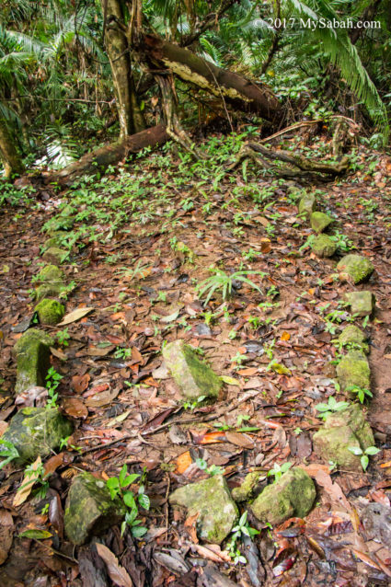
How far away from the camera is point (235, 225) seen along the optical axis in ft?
13.6

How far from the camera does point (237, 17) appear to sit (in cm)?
809

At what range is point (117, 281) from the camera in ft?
12.2

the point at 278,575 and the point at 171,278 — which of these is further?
the point at 171,278

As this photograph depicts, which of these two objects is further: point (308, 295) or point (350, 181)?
point (350, 181)

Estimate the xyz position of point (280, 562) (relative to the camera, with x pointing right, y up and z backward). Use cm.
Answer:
(38, -119, -161)

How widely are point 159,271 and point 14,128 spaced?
5588mm

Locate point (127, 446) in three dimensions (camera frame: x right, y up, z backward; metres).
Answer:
(-0.40, -0.89, -2.12)

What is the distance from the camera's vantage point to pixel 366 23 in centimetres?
668

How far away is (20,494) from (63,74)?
8542 millimetres

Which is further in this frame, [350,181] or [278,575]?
[350,181]

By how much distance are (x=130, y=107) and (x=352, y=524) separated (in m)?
6.45

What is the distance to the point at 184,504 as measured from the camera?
1.81 metres

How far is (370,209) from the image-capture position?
16.2 ft

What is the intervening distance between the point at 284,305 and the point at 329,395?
3.18 ft

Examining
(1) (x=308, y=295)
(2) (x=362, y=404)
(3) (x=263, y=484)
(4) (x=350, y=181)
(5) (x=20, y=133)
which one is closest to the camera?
(3) (x=263, y=484)

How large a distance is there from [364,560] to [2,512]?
1681 mm

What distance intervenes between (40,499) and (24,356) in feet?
3.36

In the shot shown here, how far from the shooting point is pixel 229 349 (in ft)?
9.04

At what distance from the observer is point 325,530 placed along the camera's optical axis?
172cm

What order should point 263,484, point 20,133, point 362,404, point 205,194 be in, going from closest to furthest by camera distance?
point 263,484, point 362,404, point 205,194, point 20,133

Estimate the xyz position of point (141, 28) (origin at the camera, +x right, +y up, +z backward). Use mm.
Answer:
(-752, 3662, -5043)

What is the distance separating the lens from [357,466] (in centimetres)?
196
